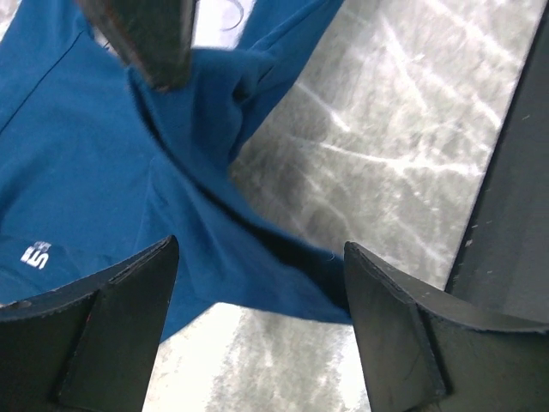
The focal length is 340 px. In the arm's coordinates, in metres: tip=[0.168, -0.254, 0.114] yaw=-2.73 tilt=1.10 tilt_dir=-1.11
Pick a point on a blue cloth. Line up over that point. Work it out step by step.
Blue cloth: at (115, 163)
Spot straight below the gripper: (281, 262)
Error right in the image ≈ -0.133 m
Error up in the image ≈ 0.078 m
Image right, in the arm's axes = (cos(yaw), sin(yaw)) = (cos(-2.73), sin(-2.73)) = (-0.916, -0.400)
Image up, in the arm's axes = (-sin(yaw), cos(yaw)) = (0.400, -0.916)
Move = error right * image right + error up * image up = -0.133 * (-0.916, -0.400) + 0.078 * (0.400, -0.916) = (0.153, -0.018) m
Target = tip + move = (0.168, -0.254) + (0.153, -0.018) = (0.321, -0.272) m
Length of the move = sqrt(0.153^2 + (-0.018)^2) = 0.154 m
Lined up to begin with (within 0.02 m)? 0.154 >= 0.02, so no
